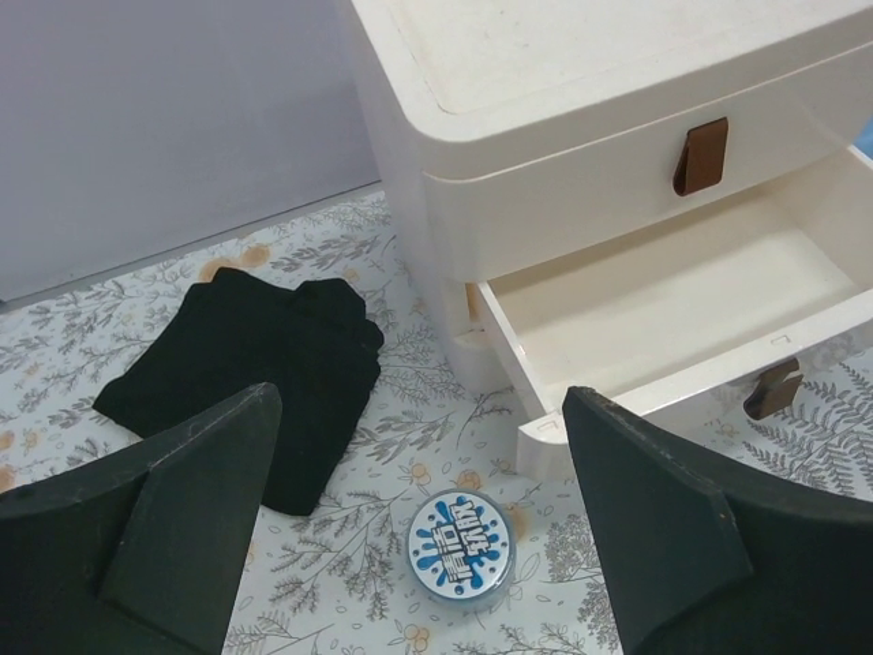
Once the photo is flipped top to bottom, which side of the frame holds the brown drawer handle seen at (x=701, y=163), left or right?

Right

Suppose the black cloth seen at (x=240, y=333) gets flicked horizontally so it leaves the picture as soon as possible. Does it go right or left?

Left

